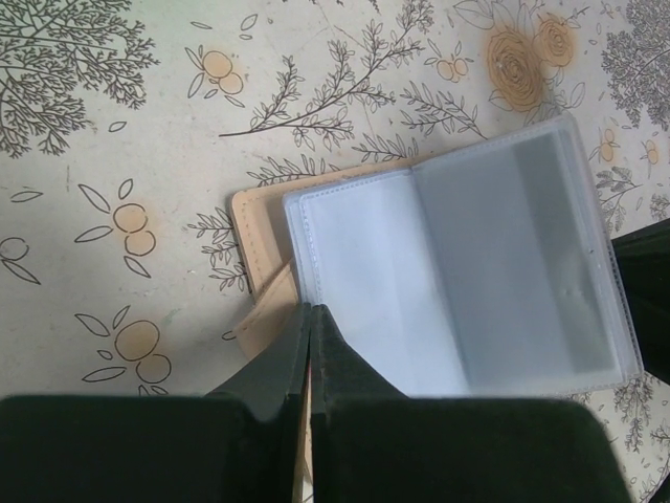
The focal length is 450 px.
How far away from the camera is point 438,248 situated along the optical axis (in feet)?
0.587

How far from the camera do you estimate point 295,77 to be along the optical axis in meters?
0.168

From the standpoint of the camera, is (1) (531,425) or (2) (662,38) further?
(2) (662,38)

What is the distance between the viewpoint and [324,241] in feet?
0.521

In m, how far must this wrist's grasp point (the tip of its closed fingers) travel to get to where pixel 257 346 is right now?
0.022

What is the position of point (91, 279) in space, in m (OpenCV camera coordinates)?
(-0.071, 0.008, 0.128)

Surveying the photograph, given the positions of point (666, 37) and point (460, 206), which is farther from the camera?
point (666, 37)

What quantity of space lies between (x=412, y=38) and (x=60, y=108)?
0.473 feet

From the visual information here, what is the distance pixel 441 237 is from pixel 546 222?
3.8cm

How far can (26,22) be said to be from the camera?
12.7 centimetres

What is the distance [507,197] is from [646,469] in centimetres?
19.1

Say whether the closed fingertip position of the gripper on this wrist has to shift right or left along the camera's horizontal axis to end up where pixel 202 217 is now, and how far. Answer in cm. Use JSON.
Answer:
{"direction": "left", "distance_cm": 3.5}

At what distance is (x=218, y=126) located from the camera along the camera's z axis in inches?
5.96

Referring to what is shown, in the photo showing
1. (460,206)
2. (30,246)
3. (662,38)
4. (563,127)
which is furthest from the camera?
(662,38)

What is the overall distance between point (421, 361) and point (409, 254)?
4.1 cm

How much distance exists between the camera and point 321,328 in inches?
4.69

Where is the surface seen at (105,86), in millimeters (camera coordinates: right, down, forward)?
(-71, -51, 135)

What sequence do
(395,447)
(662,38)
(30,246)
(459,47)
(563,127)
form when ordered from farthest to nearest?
(662,38) → (459,47) → (563,127) → (30,246) → (395,447)

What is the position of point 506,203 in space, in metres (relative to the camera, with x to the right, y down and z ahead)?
(0.061, -0.017, 0.162)

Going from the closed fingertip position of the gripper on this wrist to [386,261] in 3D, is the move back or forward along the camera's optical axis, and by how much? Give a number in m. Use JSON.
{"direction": "forward", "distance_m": 0.021}

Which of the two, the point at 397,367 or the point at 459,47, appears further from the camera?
the point at 459,47

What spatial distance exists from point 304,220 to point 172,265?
46mm

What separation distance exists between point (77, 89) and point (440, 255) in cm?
13.7

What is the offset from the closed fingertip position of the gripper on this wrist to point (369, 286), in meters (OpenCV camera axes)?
(0.020, -0.007, 0.016)

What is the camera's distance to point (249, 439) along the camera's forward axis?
40mm

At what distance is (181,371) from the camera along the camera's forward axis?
5.38 inches

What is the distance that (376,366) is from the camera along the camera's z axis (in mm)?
164
